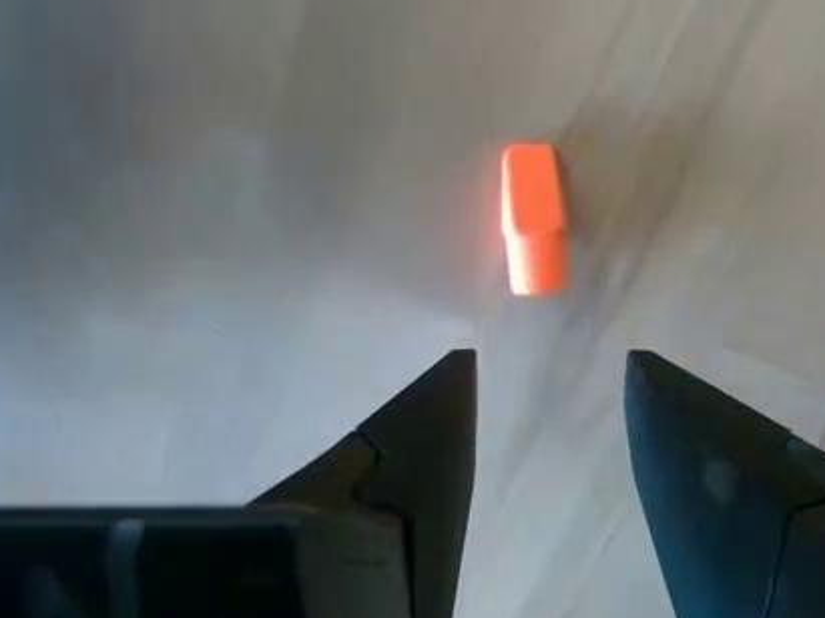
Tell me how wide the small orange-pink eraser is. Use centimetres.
1.1cm
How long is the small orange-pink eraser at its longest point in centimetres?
2.5cm
